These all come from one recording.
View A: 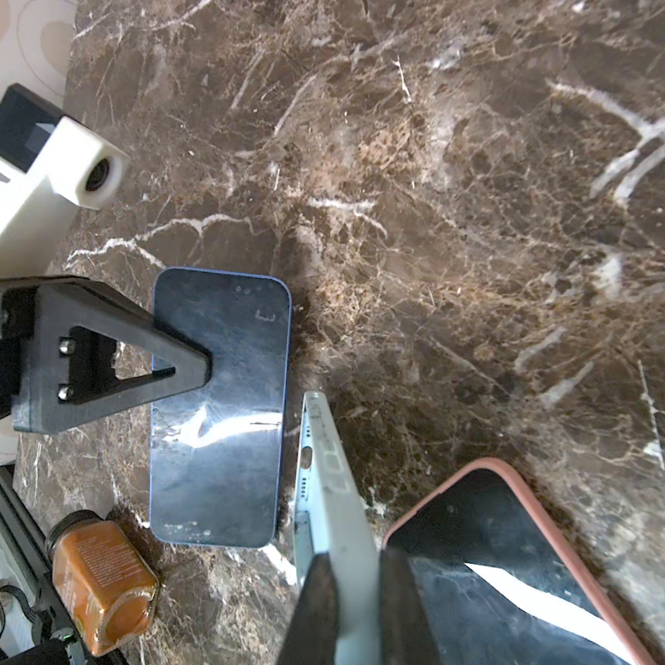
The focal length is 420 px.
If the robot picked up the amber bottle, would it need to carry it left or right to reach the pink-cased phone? Right.
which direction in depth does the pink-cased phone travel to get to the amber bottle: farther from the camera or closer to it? Farther.
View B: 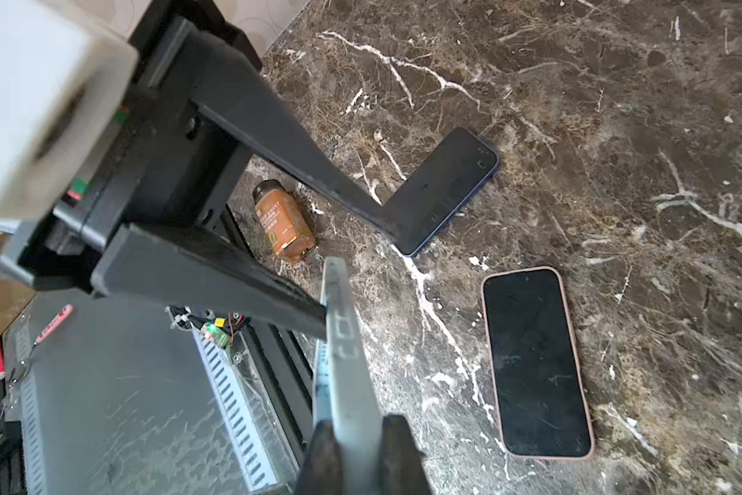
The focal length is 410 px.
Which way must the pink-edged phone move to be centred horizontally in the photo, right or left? Left.
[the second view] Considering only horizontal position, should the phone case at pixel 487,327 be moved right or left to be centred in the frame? Left.
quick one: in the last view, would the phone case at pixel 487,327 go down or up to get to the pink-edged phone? Down.
